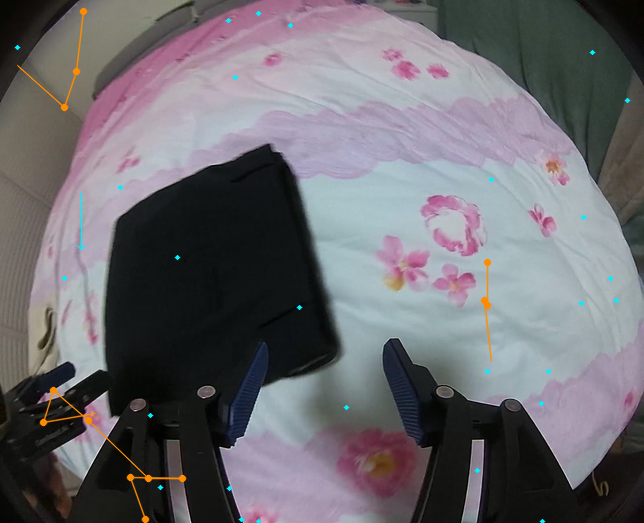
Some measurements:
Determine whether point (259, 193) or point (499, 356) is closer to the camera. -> point (499, 356)
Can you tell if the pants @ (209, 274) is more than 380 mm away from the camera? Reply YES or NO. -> NO
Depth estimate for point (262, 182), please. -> 251 mm
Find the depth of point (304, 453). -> 182 mm
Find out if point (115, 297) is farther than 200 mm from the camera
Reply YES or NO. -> YES
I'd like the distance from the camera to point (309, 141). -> 269 mm
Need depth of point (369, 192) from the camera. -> 241 mm
